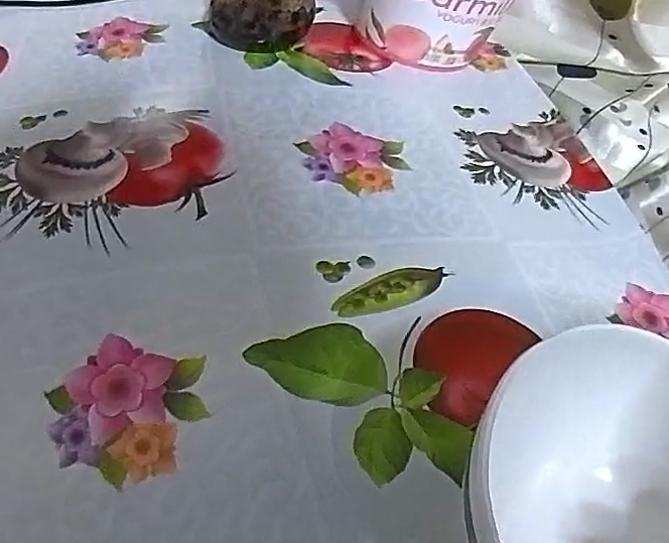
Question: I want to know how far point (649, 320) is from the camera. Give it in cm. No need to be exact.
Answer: Approximately 28 cm.

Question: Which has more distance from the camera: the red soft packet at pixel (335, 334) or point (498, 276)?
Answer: Red soft packet not found.

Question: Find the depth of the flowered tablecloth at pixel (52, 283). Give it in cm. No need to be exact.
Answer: Approximately 23 cm.

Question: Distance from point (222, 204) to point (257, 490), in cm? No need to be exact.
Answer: Approximately 13 cm.

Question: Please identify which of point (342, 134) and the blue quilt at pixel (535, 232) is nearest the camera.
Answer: Not in the image.

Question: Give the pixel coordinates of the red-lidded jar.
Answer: Red-lidded jar not found.

